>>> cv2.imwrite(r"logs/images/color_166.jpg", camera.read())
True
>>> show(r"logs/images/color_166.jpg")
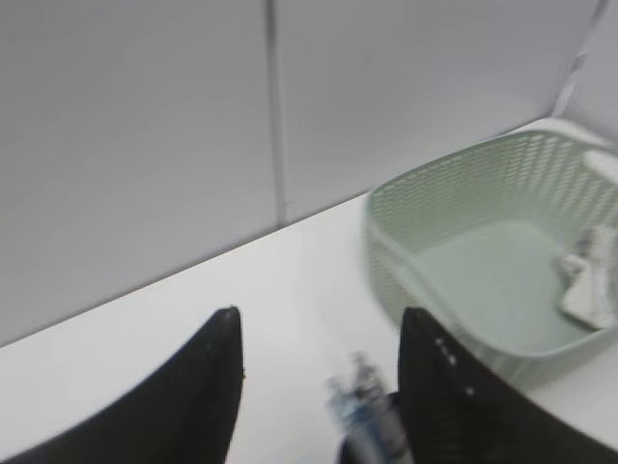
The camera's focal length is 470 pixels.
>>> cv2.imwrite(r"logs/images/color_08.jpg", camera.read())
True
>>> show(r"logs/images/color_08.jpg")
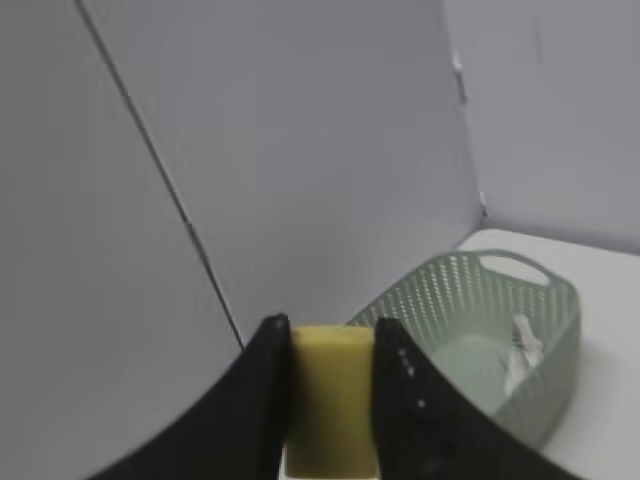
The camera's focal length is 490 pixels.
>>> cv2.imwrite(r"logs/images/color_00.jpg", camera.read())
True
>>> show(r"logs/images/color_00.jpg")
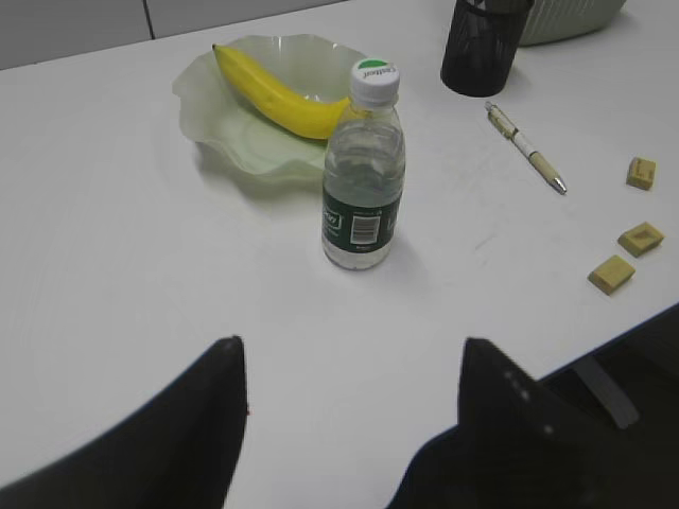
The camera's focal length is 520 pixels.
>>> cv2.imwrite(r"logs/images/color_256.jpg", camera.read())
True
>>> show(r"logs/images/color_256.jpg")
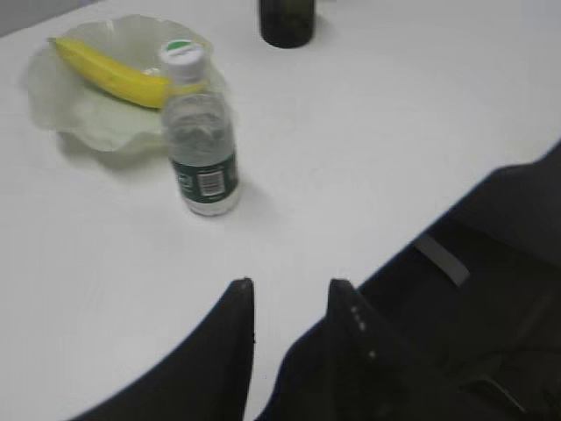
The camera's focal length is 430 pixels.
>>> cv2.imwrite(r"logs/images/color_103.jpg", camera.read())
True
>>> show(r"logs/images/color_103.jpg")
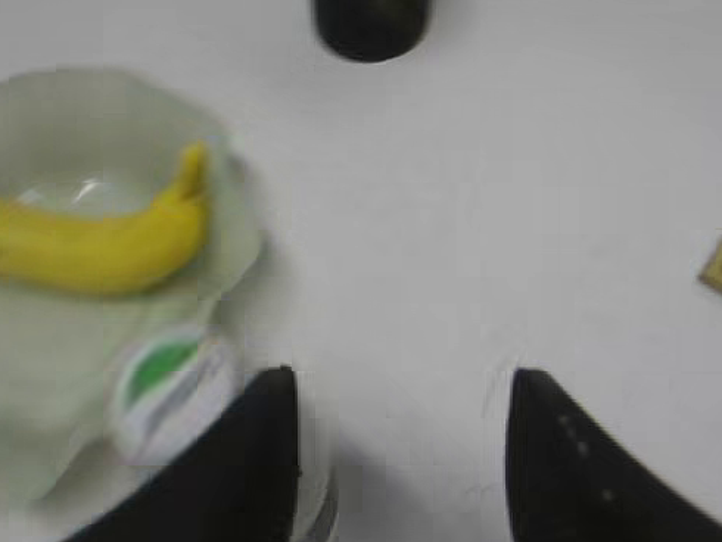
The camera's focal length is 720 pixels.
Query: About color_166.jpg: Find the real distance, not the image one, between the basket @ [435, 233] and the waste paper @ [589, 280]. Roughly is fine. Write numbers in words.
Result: one hundred twenty-one millimetres
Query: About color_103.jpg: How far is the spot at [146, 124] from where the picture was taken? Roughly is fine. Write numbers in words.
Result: three hundred ninety-four millimetres
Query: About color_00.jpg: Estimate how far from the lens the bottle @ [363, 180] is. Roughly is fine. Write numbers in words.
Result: three hundred sixty-one millimetres
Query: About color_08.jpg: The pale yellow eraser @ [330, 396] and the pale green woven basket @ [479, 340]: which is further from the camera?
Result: the pale green woven basket
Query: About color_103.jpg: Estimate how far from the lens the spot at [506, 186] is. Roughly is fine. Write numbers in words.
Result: four hundred seven millimetres
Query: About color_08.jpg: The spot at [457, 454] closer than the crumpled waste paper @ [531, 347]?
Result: yes
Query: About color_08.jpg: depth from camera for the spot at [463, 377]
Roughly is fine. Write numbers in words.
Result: four hundred sixty-nine millimetres
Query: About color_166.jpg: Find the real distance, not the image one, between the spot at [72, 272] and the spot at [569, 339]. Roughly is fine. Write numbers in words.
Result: three hundred fifty-seven millimetres
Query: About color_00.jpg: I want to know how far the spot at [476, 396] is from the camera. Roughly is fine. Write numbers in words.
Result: one hundred five millimetres
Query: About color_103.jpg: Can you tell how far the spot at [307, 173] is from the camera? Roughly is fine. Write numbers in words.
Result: four hundred twenty millimetres
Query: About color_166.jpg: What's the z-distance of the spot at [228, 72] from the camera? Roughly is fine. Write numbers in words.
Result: three hundred nine millimetres
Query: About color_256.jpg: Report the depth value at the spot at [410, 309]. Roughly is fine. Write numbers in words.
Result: one thousand thirty-one millimetres
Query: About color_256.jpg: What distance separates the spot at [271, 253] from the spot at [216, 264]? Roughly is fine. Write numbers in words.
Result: fifty-two millimetres
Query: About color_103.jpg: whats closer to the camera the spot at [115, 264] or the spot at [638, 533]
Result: the spot at [638, 533]
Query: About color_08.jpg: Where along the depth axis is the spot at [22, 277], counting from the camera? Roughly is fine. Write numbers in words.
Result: three hundred forty-three millimetres
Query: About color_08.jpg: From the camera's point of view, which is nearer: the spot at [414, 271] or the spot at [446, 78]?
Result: the spot at [414, 271]
